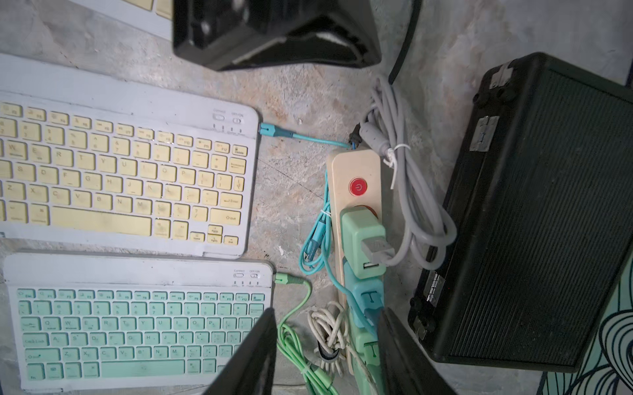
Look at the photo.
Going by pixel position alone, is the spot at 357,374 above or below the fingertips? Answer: below
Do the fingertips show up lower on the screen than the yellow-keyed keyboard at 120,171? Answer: yes
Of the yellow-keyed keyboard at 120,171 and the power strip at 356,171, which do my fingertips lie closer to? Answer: the power strip
